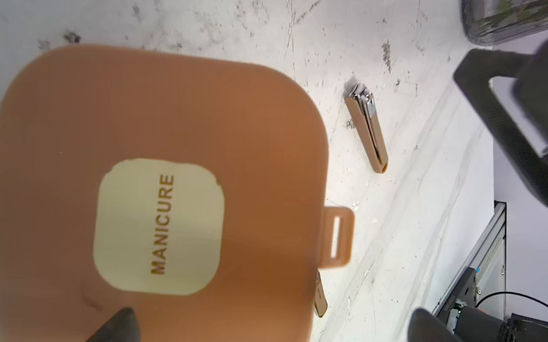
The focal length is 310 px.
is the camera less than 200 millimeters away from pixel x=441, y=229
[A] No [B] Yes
A
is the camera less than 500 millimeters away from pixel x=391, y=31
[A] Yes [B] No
A
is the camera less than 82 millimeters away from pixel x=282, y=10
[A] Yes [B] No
B
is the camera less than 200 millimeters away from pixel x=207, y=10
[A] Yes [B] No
A
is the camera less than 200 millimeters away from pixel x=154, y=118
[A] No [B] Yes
B
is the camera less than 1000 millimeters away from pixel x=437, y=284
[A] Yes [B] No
A
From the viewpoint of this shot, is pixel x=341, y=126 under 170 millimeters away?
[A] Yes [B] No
B
